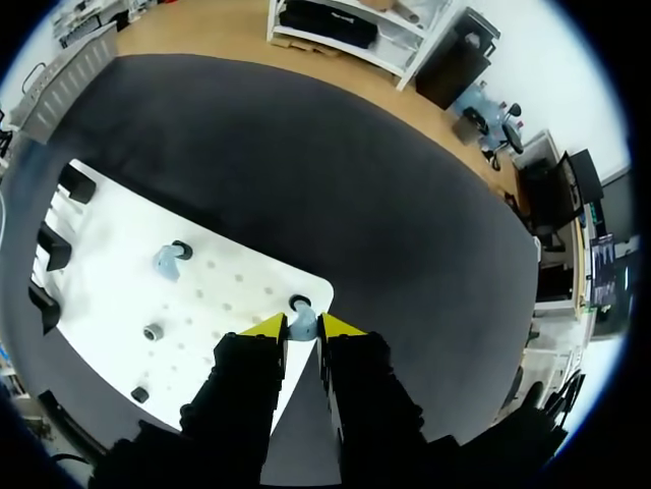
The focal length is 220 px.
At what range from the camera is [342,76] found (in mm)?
1189

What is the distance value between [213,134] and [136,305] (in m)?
0.144

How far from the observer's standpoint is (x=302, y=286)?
13.6 centimetres

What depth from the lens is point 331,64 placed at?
1.205 meters

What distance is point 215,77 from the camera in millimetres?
163

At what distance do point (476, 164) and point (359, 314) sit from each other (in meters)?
1.804

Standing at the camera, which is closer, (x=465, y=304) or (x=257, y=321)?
(x=257, y=321)

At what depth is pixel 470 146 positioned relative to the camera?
1.298 meters

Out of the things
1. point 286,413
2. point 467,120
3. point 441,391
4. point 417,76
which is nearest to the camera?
point 286,413

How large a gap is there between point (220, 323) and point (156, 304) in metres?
0.048

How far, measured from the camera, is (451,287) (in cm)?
16.4

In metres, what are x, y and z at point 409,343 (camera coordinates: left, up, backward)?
(-0.079, -0.085, -0.146)

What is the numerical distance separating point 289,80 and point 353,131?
89 millimetres

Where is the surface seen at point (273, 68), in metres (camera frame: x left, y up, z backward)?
(0.042, 0.184, -0.178)

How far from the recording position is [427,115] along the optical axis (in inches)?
49.73

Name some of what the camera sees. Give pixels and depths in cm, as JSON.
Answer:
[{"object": "small pale blue earbud", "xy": [302, 324], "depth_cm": 9.9}]

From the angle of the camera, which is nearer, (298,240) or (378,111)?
(298,240)

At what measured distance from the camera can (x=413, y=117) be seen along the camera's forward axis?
121.9 centimetres
